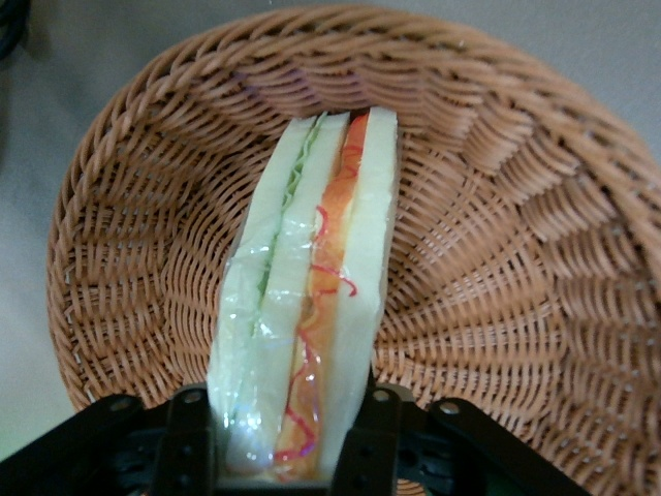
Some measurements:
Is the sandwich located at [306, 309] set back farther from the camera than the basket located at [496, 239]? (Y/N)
N
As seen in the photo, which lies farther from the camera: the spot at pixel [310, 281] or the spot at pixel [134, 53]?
The spot at pixel [134, 53]
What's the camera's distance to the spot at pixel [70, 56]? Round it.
Approx. 23 centimetres
